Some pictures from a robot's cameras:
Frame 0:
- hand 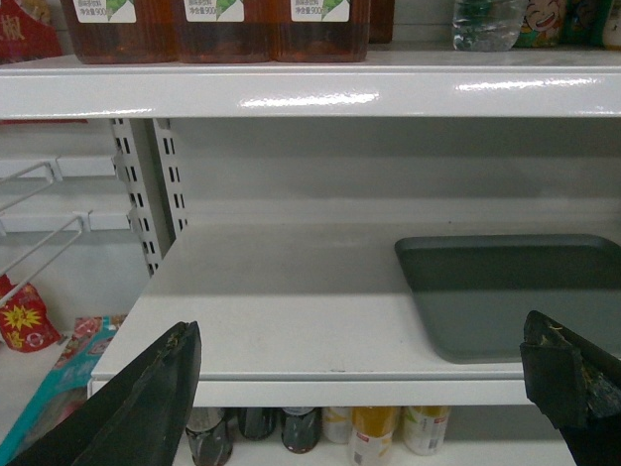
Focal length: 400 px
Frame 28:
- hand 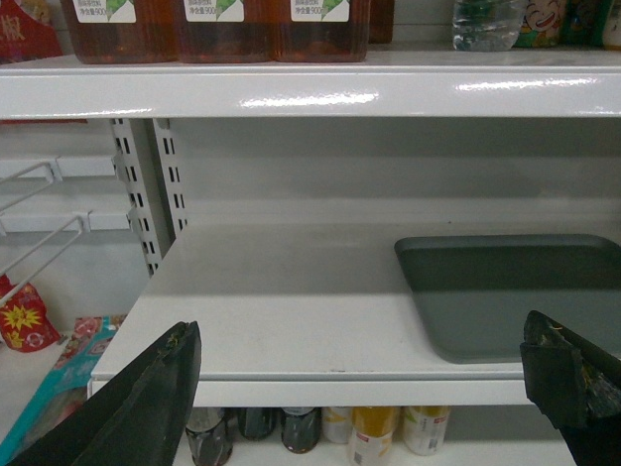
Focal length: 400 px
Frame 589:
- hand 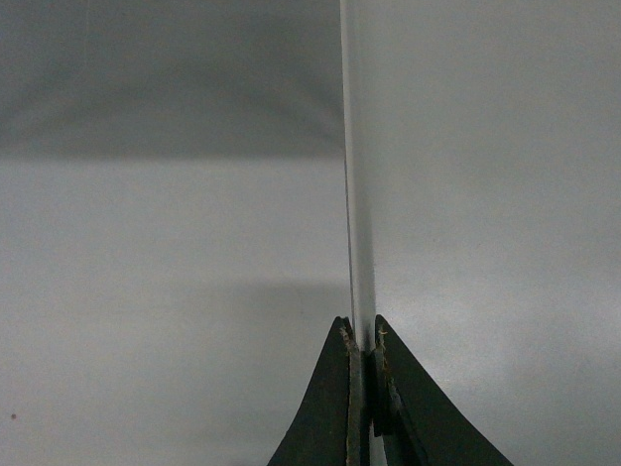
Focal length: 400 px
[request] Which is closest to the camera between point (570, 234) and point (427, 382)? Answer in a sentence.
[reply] For point (570, 234) versus point (427, 382), closer to the camera is point (427, 382).
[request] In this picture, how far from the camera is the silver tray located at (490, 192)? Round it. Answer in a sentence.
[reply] In this image, the depth of the silver tray located at (490, 192) is roughly 12 cm.
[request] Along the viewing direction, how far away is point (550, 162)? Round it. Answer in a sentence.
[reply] The camera sees point (550, 162) at a depth of 13 cm.
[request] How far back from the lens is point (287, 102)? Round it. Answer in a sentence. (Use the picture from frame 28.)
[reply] Seen from the camera, point (287, 102) lies at a depth of 27 cm.
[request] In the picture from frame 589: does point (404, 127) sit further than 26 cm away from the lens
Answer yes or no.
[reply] No
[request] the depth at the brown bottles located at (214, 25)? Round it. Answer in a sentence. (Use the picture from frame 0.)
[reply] The range from the camera to the brown bottles located at (214, 25) is 28 cm.
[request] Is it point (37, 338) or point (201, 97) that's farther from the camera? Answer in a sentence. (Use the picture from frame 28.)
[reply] Seen from the camera, of point (37, 338) and point (201, 97) the further one is point (37, 338).
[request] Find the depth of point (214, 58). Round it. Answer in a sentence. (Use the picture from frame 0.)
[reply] Judging by eye, point (214, 58) is 29 cm from the camera.
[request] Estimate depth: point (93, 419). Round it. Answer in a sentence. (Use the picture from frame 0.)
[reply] Point (93, 419) sits 7 cm from the camera.
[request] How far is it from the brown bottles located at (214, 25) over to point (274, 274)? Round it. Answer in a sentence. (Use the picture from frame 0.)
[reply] In the real scene, the brown bottles located at (214, 25) and point (274, 274) are separated by 36 cm, point to point.
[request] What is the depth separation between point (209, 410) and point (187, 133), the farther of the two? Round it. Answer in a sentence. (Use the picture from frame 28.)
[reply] The range offset of point (187, 133) beyond point (209, 410) is 8 cm.
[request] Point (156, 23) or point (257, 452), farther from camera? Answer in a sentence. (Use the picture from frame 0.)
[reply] Of the pair point (156, 23) and point (257, 452), the one farther out is point (257, 452).
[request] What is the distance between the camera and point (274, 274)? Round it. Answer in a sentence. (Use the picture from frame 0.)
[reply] Measured from the camera, point (274, 274) is 58 cm away.
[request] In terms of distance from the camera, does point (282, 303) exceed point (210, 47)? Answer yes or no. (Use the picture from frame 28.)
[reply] Yes
